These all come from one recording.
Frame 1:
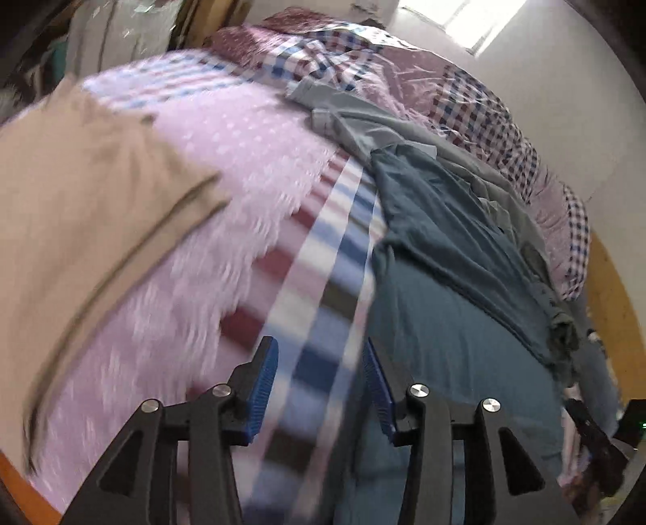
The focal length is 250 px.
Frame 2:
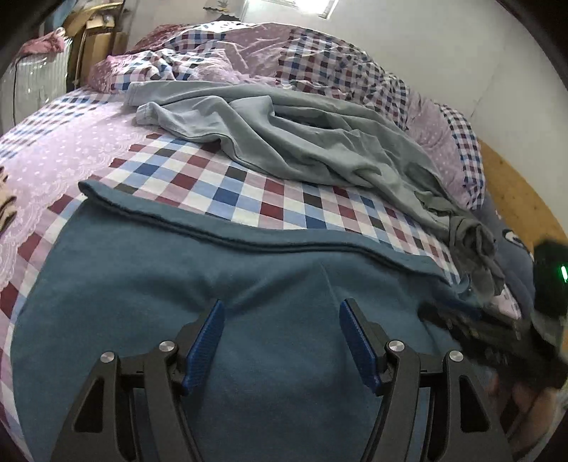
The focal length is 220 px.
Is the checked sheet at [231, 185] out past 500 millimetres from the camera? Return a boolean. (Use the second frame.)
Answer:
false
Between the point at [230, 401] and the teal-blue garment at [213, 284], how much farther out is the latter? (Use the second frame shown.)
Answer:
approx. 37 millimetres
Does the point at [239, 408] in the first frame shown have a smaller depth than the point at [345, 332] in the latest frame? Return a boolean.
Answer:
true
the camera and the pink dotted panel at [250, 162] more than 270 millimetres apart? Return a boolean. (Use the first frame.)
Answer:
false
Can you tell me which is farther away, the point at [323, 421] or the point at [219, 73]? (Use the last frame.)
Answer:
the point at [219, 73]
